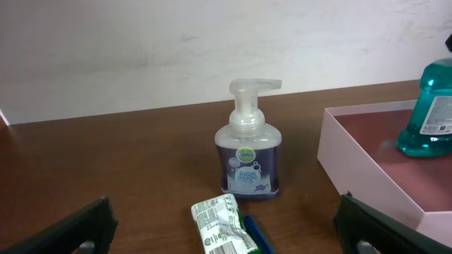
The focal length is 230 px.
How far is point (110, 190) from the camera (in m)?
0.36
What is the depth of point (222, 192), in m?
0.33
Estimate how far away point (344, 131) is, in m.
0.28
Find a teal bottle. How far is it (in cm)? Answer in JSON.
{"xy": [424, 141], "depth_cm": 31.6}
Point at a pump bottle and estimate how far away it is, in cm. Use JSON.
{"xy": [248, 137], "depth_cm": 26.5}
